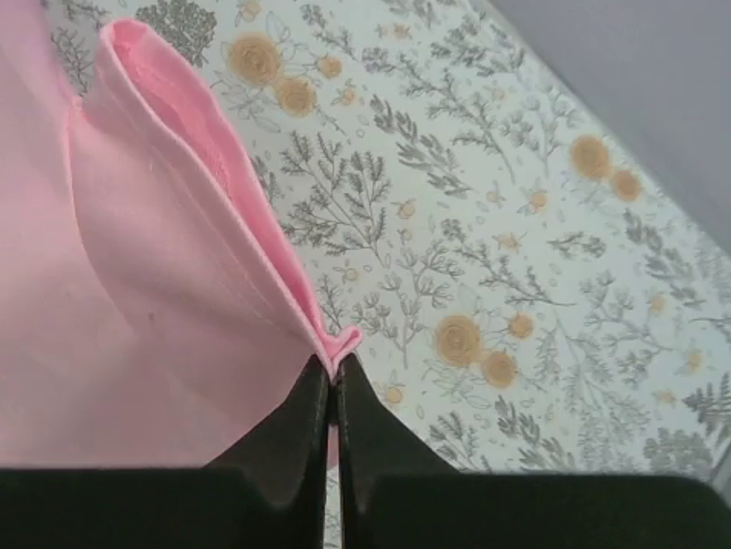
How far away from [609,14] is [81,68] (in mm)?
399

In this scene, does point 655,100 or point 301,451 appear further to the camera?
point 655,100

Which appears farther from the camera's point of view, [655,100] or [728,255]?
[728,255]

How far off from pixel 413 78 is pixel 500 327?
0.687 ft

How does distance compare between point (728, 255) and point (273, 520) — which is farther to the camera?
point (728, 255)

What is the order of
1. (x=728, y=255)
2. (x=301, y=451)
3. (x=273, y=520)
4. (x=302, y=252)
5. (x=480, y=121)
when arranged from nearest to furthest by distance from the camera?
(x=273, y=520), (x=301, y=451), (x=302, y=252), (x=480, y=121), (x=728, y=255)

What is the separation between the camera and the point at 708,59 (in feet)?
1.49

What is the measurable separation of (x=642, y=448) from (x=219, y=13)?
479 mm

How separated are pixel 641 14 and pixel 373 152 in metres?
0.23

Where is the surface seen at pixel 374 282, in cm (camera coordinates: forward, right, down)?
(45.2, 0.7, 0.6)

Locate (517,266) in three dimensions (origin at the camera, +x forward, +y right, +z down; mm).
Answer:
(489, 121, -7)

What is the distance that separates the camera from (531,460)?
46.7 cm

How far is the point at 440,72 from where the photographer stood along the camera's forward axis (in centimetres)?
49.6

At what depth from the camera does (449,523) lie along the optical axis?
3.2cm

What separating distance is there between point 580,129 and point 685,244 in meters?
0.14

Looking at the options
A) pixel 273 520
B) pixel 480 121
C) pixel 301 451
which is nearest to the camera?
pixel 273 520

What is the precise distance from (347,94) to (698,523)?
46.4 cm

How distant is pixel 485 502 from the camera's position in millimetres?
33

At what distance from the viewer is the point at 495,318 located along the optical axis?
1.562 ft

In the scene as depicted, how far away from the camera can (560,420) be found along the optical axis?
47.9cm

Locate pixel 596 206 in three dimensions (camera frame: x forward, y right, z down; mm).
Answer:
(519, 196, -58)

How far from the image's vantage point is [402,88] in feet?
1.59

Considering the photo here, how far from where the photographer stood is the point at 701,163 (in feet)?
1.73
